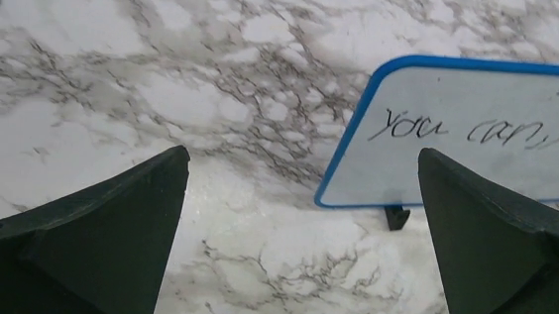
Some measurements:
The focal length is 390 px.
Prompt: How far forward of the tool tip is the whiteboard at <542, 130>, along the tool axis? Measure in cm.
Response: 9.2 cm

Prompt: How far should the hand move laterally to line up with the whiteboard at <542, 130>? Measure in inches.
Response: 6.9 in right

